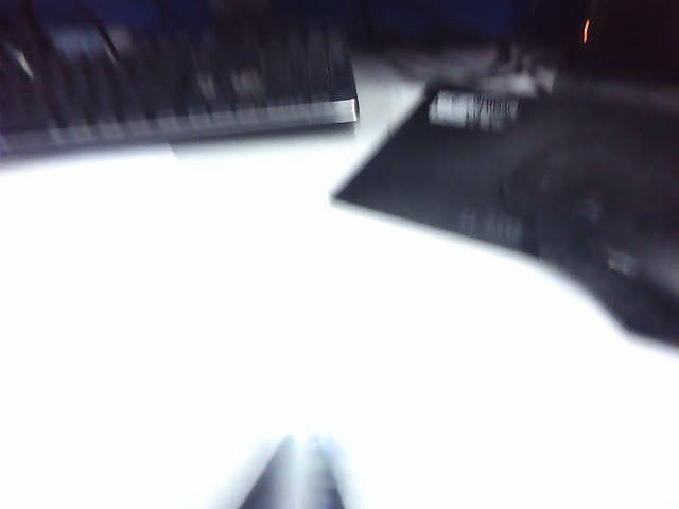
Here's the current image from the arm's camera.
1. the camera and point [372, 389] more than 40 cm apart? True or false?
False
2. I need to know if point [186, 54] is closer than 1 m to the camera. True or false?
True
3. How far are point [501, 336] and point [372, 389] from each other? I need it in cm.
Looks like 7.5 cm.
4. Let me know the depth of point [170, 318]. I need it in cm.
I'd say 27.0 cm.
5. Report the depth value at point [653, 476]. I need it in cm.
19.7 cm from the camera.
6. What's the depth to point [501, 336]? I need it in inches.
Maybe 9.9 in.
